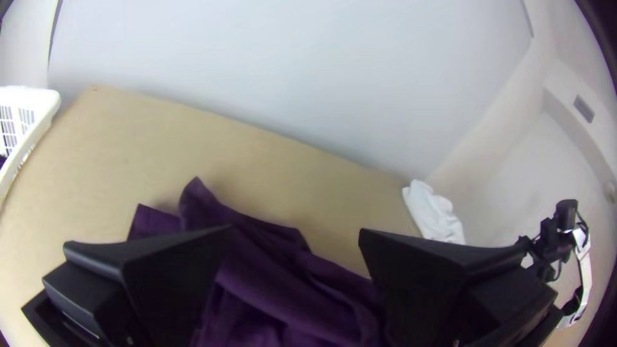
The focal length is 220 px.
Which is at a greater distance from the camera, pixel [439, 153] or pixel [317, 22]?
pixel [439, 153]
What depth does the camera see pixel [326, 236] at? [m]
0.363 metres
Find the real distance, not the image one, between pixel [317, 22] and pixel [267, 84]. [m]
0.238 metres
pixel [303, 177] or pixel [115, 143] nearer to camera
pixel [115, 143]
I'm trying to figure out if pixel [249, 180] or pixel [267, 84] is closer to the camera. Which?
pixel [249, 180]
